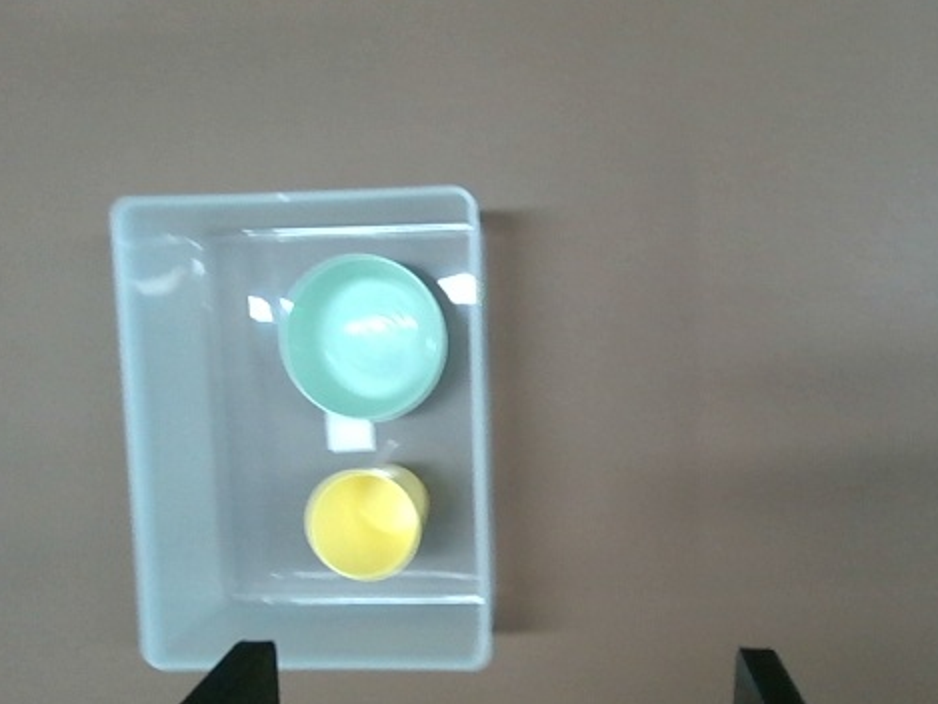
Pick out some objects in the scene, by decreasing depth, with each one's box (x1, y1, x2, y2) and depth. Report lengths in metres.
- clear plastic bin: [112, 188, 492, 670]; 0.621 m
- mint green bowl: [280, 254, 448, 422]; 0.609 m
- yellow cup: [304, 466, 428, 582]; 0.581 m

